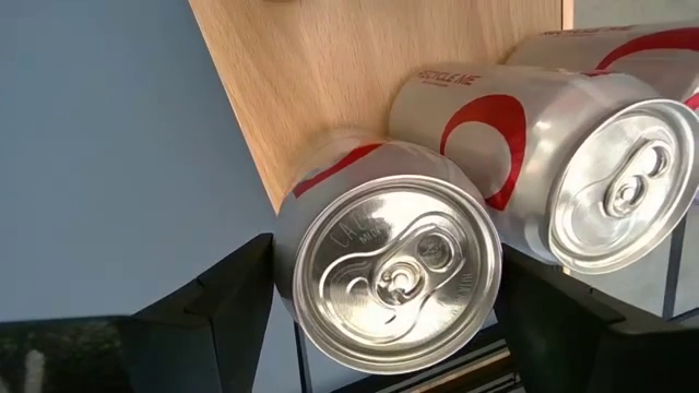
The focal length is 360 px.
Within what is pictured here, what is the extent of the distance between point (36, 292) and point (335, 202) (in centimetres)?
26.7

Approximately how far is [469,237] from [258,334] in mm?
59

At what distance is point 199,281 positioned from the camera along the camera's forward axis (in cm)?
7.5

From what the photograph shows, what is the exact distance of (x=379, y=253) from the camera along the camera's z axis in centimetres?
8.6

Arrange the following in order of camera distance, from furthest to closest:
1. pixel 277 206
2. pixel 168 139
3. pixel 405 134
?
pixel 168 139, pixel 277 206, pixel 405 134

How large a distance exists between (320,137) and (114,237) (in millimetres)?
163

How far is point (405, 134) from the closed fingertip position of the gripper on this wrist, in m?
0.072

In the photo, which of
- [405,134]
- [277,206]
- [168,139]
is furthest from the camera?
[168,139]

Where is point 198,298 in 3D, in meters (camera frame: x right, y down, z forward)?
(-0.030, 0.019, 0.067)

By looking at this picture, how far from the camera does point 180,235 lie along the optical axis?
245 mm

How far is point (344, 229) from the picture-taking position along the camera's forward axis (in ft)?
0.276

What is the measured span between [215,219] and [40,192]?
10.2 cm

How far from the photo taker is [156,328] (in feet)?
0.160

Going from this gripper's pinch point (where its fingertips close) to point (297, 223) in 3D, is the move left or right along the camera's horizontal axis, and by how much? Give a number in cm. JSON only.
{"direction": "left", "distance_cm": 2.4}

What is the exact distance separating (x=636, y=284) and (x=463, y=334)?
0.381 m

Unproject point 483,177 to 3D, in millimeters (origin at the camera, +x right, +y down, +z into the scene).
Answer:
(41, -7, 112)

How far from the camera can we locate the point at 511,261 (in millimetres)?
91

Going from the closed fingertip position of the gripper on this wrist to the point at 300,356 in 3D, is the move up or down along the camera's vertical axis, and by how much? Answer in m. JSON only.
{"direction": "down", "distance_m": 0.120}

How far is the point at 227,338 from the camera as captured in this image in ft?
0.231

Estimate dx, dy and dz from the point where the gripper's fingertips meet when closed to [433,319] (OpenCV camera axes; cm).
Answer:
(1.1, 1.4, -1.5)

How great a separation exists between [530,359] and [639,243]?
6.5 centimetres

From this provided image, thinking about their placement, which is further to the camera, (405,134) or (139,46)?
(139,46)

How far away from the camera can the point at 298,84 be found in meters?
0.170

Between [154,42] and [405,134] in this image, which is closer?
[405,134]

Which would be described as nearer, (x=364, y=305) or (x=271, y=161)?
(x=364, y=305)

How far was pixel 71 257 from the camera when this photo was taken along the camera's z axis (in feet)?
0.763

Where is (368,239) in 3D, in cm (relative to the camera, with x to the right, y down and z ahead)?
(0.4, 1.0, 8.5)
